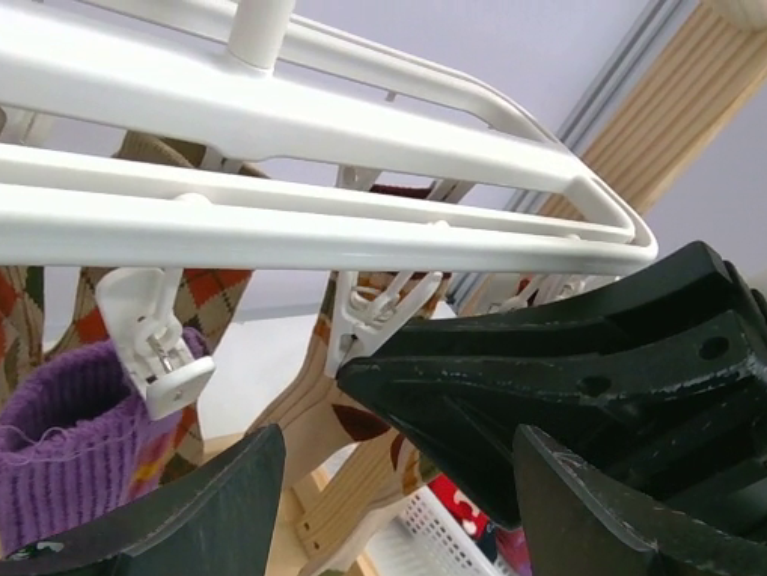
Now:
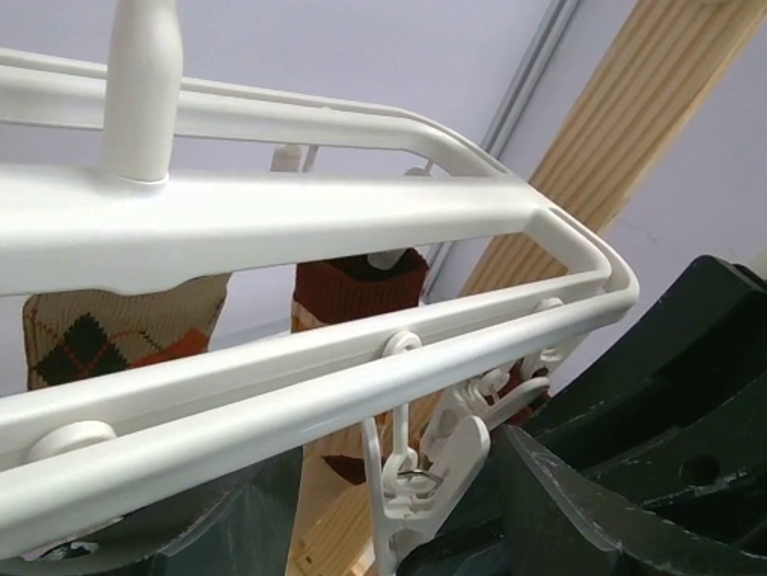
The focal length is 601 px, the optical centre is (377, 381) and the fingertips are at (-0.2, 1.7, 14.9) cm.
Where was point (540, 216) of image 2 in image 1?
[580, 181]
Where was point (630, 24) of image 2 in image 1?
[678, 41]
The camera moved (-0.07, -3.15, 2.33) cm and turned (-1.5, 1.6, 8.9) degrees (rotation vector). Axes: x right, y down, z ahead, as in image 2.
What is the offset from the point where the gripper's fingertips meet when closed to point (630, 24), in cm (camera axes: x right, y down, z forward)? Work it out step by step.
Match in image 1: (678, 41)
Lens distortion: too large to triangulate
Estimated depth ≈ 21.1 cm
Right of the camera ≈ 9.3 cm
Down from the camera ≈ -13.0 cm
From the fingertips = (right, down, depth) − fingertips = (9.3, -13.0, 21.1) − (-0.2, 1.7, 14.9) = (9.5, -14.7, 6.2) cm
Between the fingers? no
